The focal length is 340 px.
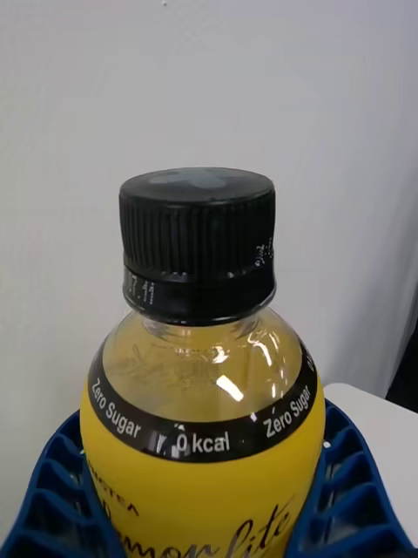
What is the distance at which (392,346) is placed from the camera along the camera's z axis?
27.86 inches

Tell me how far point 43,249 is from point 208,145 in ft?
0.474

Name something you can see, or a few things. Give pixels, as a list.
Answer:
- PET bottle [205,410]

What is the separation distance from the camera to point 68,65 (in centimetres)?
18.3

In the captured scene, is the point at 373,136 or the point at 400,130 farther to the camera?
the point at 400,130

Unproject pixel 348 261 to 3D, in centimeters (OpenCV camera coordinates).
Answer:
(19.0, -2.7, 46.0)

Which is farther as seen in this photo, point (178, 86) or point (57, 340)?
point (178, 86)

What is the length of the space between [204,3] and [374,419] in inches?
23.37

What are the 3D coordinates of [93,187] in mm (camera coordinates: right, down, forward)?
(-68, -56, 203)

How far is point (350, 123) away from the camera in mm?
395

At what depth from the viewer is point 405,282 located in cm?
66.1

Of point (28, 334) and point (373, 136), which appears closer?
point (28, 334)

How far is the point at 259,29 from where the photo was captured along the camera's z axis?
0.886 ft

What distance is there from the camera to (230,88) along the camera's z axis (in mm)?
264

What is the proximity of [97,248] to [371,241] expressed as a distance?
16.55 inches

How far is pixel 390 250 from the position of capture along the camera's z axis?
0.557 meters

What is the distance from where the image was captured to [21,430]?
0.675 feet

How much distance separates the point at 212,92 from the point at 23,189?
0.156m
